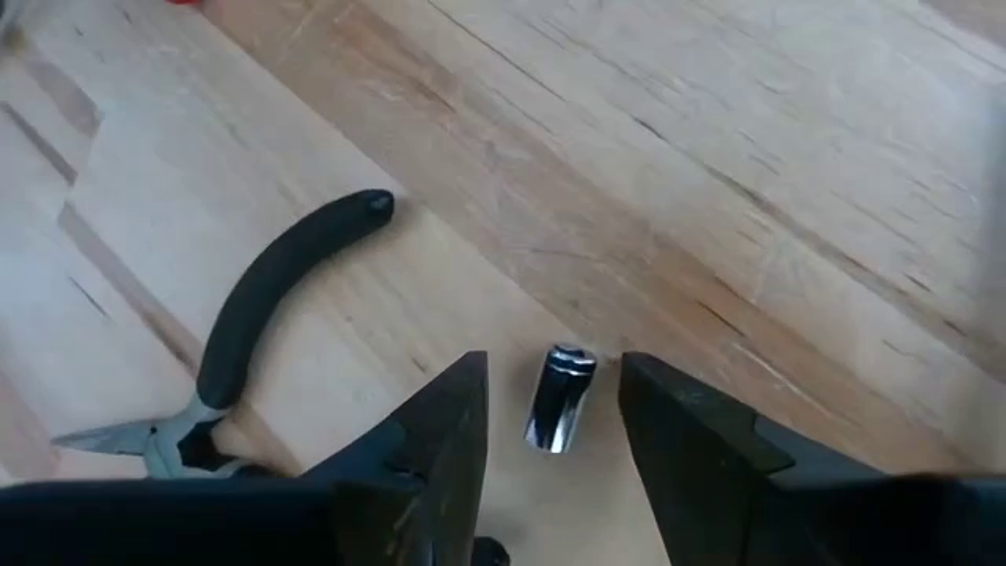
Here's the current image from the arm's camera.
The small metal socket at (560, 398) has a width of 10 mm.
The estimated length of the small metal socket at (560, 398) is 24 mm.
